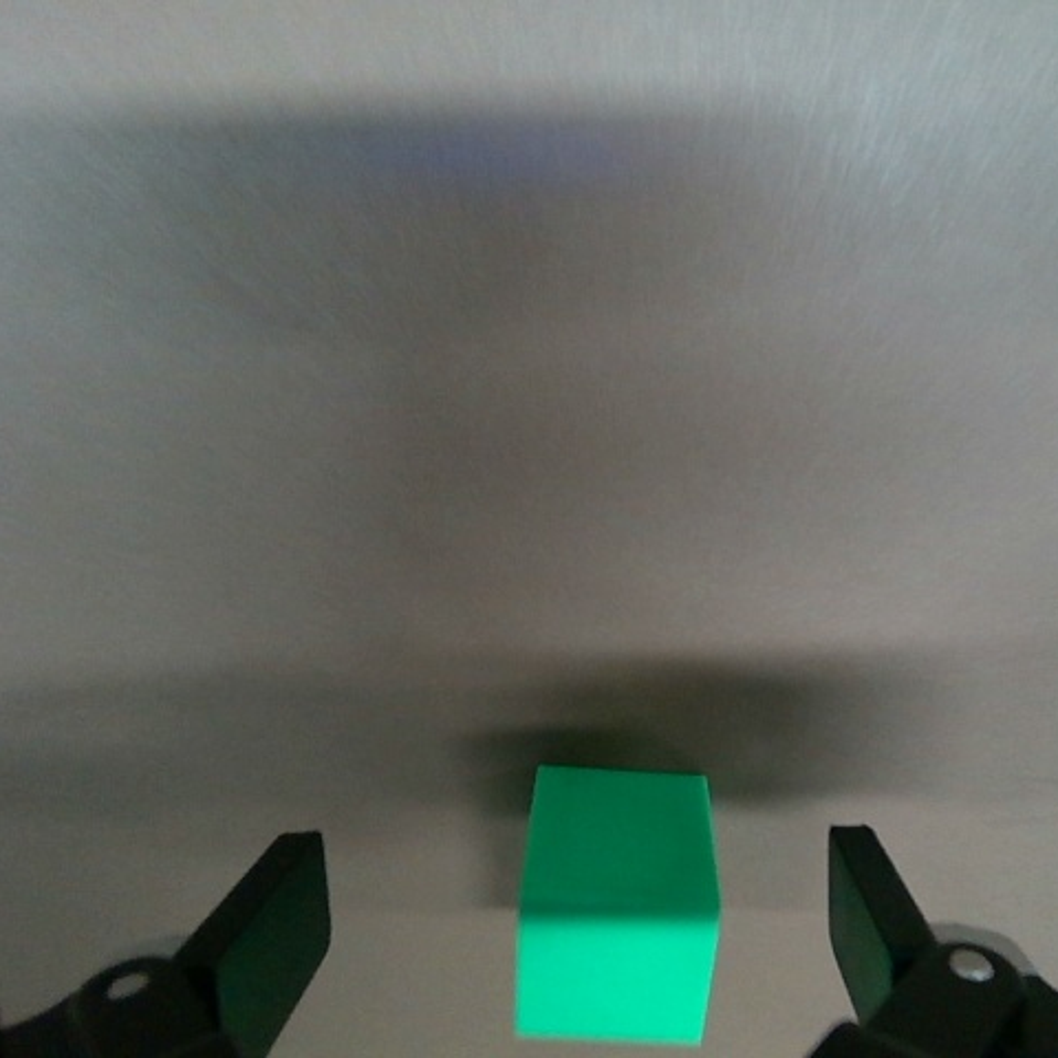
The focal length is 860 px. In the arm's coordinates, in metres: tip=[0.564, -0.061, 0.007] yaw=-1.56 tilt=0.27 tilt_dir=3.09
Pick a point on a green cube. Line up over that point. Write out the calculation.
Green cube: at (618, 909)
Where the gripper would land: (579, 842)
Gap right in the image ≈ 0.008 m
Gap up in the image ≈ 0.006 m (measured parallel to the ground, though from here the point appears below the landing spot)
Image right, in the arm's axes = (cos(yaw), sin(yaw)) = (cos(-1.56), sin(-1.56)) = (0.011, -1.000)
Image up, in the arm's axes = (-sin(yaw), cos(yaw)) = (1.000, 0.011)
Move = gap right · image right + gap up · image up = 0.008 · (0.011, -1.000) + 0.006 · (1.000, 0.011) = (0.006, -0.008) m
Target = tip + move = (0.564, -0.061) + (0.006, -0.008) = (0.570, -0.069) m
Length of the move = √(0.006² + (-0.008)²) = 0.010 m
Lined up before the move (within 0.02 m)? 0.010 < 0.02, so yes
